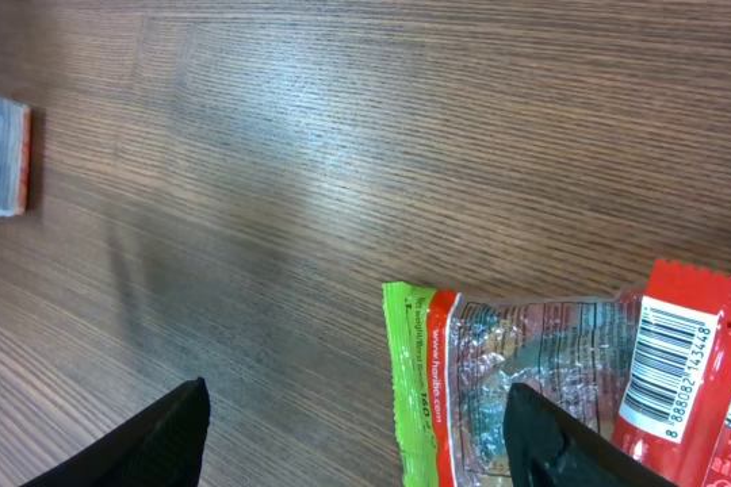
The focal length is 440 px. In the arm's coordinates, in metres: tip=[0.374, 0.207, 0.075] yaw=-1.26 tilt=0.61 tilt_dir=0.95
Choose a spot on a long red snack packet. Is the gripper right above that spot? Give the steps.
Long red snack packet: pixel (704, 410)
Spot straight below the gripper: (427, 349)
Gap right in the picture ≈ 0.073 m
Gap up in the picture ≈ -0.004 m
Picture right, in the arm's axes = (cos(yaw), sin(yaw)) = (cos(-1.26), sin(-1.26)) = (0.306, -0.952)
Picture up, in the arm's axes = (-sin(yaw), cos(yaw)) = (0.952, 0.306)
Move = gap right * picture right + gap up * picture up = 0.073 * (0.306, -0.952) + (-0.004) * (0.952, 0.306) = (0.019, -0.071) m
New position = tip + move = (0.374, 0.207) + (0.019, -0.071) = (0.393, 0.136) m
Distance to move = sqrt(0.019^2 + (-0.071)^2) = 0.073 m
Lined up (within 0.02 m)? 0.073 >= 0.02, so no
